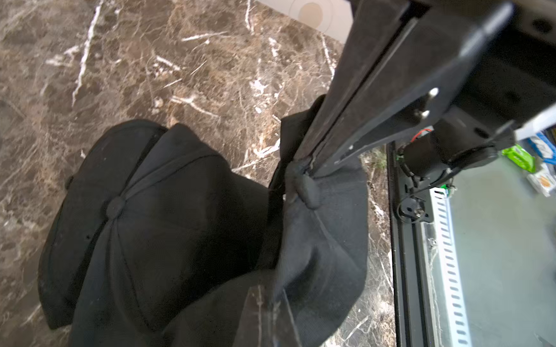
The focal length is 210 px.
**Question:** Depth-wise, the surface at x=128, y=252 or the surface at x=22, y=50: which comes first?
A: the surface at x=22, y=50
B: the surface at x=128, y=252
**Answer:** B

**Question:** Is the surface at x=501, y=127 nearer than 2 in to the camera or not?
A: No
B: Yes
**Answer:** A

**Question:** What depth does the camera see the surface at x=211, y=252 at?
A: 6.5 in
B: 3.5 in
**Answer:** A

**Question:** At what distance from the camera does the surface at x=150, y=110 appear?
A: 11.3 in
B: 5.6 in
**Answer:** A

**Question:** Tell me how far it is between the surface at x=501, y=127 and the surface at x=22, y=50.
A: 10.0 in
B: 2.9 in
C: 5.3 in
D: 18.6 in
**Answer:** D

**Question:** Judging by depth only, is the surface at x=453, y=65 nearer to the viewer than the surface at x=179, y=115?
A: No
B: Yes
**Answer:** B

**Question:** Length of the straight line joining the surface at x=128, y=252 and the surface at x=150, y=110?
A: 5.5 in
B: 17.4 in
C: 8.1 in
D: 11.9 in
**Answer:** C

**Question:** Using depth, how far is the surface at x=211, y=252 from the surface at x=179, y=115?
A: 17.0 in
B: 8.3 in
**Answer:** B

